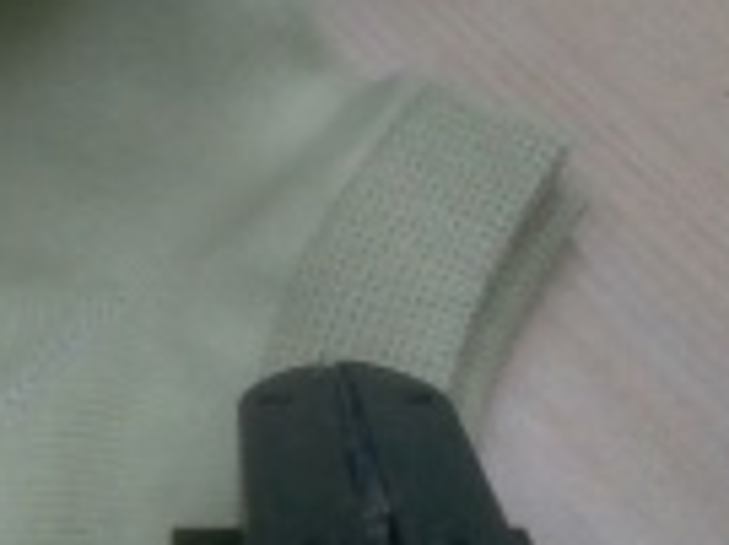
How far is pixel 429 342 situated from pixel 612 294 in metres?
0.035

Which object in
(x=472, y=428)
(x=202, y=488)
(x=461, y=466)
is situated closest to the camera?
(x=461, y=466)

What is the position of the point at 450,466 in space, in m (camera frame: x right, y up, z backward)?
(0.006, -0.014, -0.081)

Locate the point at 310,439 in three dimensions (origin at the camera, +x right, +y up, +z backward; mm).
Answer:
(-4, -12, -85)

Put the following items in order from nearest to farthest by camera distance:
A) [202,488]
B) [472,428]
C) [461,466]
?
[461,466], [202,488], [472,428]

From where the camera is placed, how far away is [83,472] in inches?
4.05

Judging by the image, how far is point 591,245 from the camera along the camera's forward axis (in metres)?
0.143

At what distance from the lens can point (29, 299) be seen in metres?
0.119

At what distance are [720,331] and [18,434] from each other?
7.9cm

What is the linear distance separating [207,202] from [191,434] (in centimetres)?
3.1

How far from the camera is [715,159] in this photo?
0.151 metres

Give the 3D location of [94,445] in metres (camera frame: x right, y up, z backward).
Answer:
(-0.025, -0.016, -0.105)

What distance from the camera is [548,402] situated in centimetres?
13.1

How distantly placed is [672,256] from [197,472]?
6.7 cm

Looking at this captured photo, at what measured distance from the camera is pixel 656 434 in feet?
0.426

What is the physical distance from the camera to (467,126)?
0.458 feet

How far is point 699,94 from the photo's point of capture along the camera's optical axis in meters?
0.157

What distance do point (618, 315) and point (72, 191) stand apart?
0.207ft

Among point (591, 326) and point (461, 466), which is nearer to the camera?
point (461, 466)

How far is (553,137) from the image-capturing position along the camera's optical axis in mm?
146

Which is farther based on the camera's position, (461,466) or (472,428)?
(472,428)

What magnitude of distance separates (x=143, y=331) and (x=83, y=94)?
3.7 centimetres
